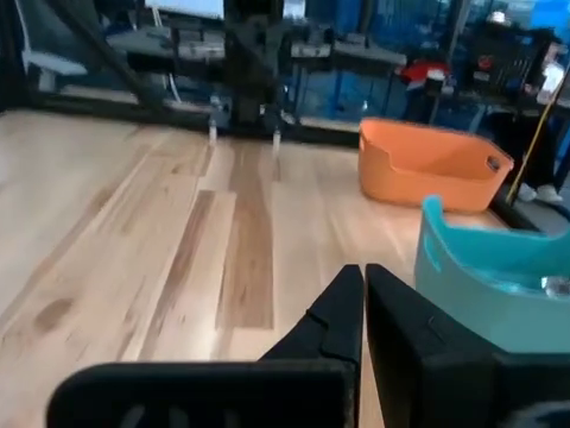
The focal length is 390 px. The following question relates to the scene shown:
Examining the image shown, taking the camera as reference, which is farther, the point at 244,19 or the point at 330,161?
the point at 330,161

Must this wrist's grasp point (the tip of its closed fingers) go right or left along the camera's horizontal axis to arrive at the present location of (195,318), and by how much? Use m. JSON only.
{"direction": "left", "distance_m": 0.089}

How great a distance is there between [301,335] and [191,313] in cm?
25.2

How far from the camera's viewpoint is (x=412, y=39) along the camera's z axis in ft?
11.379

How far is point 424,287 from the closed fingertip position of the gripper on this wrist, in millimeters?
237

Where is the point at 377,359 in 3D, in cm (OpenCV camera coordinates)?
(2.1, 3.2, 8.4)

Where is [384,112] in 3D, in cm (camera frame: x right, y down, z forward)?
(95.2, -96.9, 359.5)

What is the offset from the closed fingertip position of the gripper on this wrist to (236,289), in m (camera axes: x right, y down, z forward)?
(-0.062, 0.044, 0.222)

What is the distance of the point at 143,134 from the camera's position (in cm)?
62.9

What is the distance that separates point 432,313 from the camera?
0.233 ft

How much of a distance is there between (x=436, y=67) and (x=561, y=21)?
209.0 cm

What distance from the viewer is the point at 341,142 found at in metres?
0.702

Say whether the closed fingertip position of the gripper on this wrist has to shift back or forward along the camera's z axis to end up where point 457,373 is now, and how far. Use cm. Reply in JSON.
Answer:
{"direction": "back", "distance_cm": 6.2}

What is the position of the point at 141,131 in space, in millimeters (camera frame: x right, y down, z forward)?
(-227, -132, 645)

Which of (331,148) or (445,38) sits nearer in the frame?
(331,148)

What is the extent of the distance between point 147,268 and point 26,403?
0.433ft

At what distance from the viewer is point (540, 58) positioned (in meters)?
2.080

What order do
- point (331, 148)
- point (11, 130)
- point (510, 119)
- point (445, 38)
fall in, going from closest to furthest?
point (11, 130) < point (331, 148) < point (510, 119) < point (445, 38)

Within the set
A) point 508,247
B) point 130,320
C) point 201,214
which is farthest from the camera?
point 201,214

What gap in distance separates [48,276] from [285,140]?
0.455m

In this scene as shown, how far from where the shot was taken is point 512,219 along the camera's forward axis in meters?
0.489

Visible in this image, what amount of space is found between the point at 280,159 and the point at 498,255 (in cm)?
35.2

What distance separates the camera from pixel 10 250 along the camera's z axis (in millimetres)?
345

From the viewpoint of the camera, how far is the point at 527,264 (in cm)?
37.4

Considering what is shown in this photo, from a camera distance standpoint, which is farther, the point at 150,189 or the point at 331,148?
the point at 331,148

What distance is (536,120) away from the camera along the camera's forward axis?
251.2 cm

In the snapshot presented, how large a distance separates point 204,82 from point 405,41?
11.718 ft
